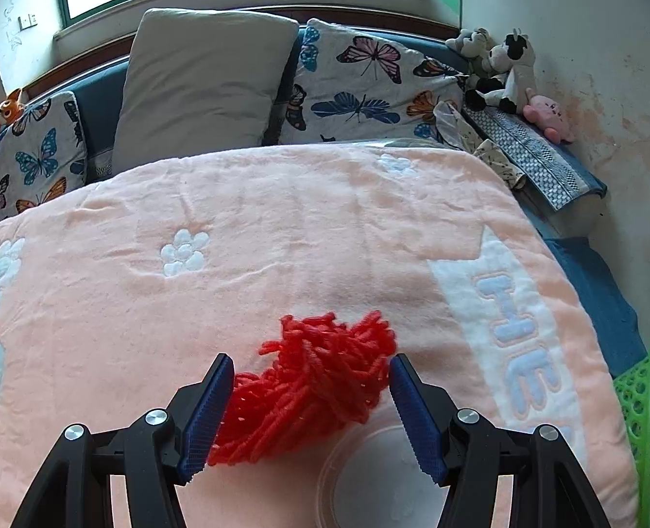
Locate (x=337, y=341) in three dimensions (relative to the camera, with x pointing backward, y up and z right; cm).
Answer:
(-11.4, -3.0, 0.5)

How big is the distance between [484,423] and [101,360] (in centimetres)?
20.9

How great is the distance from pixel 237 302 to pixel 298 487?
0.12 metres

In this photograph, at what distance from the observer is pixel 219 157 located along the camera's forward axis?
28.4 cm

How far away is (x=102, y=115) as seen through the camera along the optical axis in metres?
0.70

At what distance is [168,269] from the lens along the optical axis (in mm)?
197

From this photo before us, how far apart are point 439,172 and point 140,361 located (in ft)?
1.04

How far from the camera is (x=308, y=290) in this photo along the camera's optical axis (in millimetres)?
192

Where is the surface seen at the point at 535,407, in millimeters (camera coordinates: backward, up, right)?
(-147, -93, 144)

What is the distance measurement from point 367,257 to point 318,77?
0.80 m

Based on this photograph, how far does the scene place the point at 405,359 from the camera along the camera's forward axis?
10.8cm

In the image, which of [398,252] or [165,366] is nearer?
[165,366]

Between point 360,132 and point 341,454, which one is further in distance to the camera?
point 360,132

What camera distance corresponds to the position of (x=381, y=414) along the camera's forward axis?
0.479 feet

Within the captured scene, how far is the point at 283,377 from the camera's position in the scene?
0.400 ft

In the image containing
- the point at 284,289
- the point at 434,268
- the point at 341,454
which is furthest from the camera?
the point at 434,268

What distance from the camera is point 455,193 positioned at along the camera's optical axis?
27.4 centimetres

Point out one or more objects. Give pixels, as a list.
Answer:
- clear plastic lid (383,492)
- red mesh net (315,385)
